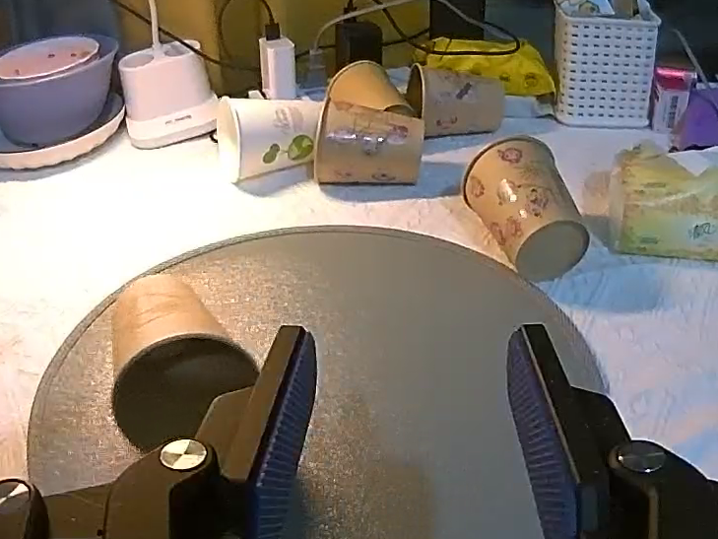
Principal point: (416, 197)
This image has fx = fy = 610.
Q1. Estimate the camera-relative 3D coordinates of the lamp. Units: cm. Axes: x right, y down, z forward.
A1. (-25.2, -8.5, 59.3)

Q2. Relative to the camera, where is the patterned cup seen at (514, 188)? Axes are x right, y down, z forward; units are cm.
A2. (6.6, 0.4, 39.1)

